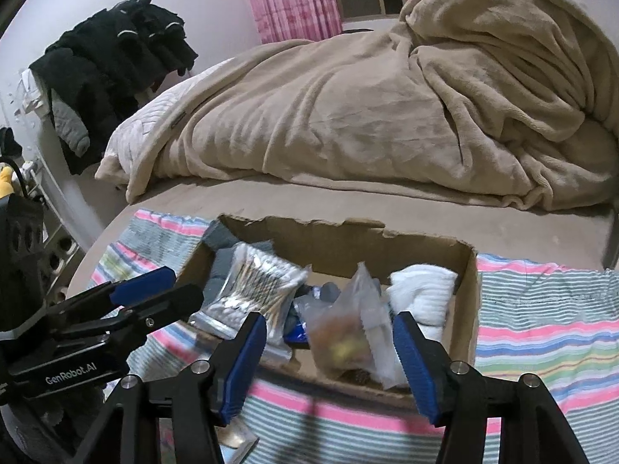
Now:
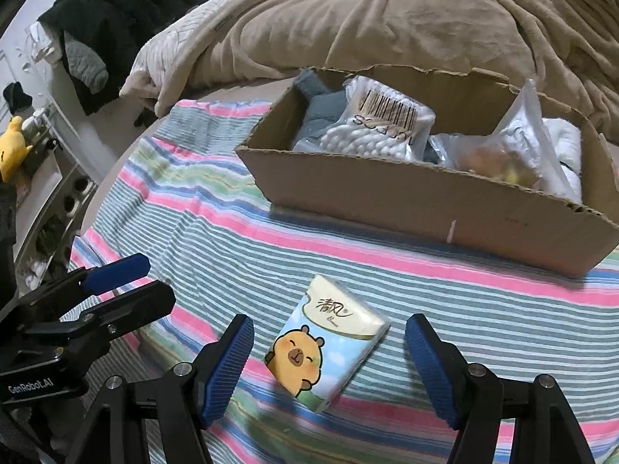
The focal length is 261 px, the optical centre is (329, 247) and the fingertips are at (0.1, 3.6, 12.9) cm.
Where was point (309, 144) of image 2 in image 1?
[202, 316]
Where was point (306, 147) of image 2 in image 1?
[198, 317]
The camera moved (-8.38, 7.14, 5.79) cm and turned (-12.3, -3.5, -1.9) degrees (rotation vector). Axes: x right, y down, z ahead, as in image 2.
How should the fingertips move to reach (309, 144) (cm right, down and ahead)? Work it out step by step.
Same point in image 1: (202, 316)
Lens distortion: too large to triangulate
Depth ≈ 14.8 cm
Right of the camera ≈ -1.2 cm
Down from the camera ≈ -6.2 cm
From the fingertips = (right, down, depth) − fingertips = (-1.2, -6.2, 14.8) − (0.1, 3.6, 12.9) = (-1.3, -9.8, 1.9) cm
Would the fingertips close on that exact spot? no
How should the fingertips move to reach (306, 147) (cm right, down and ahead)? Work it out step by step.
Same point in image 1: (198, 317)
Lens distortion: too large to triangulate
Depth ≈ 14.7 cm
Right of the camera ≈ -1.4 cm
Down from the camera ≈ -6.0 cm
From the fingertips = (right, down, depth) − fingertips = (-1.4, -6.0, 14.7) − (0.1, 3.6, 12.9) = (-1.5, -9.6, 1.8) cm
Would the fingertips close on that exact spot? no
